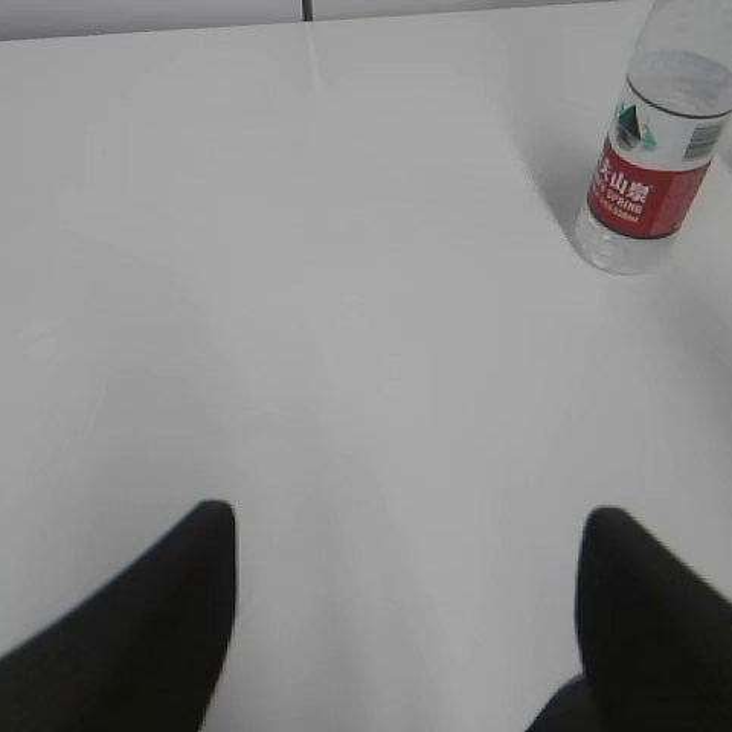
In this wrist-cam shot, is the bottle @ 656,159 on the left or the right side of the fingers?
[A] left
[B] right
-> B
How far above or below the gripper's pointing line does the bottle @ 656,159 sit in the in-hand camera? Use centimeters.
-> up by 1.8 centimeters
